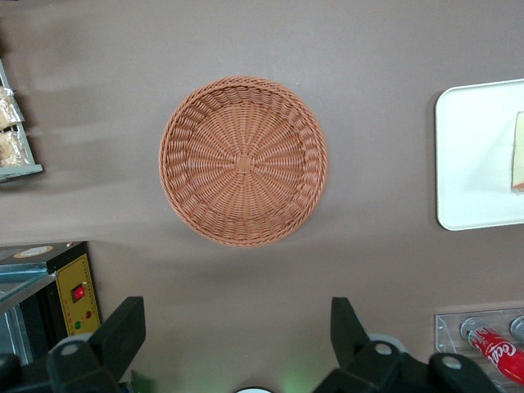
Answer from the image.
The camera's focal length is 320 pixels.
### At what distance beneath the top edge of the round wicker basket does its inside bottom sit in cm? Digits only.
4.6

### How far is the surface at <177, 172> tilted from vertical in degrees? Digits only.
35

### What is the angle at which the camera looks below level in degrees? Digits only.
80

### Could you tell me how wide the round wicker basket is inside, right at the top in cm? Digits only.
27.6

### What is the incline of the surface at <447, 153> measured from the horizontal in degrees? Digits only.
0

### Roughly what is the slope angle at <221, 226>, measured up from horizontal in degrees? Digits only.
52

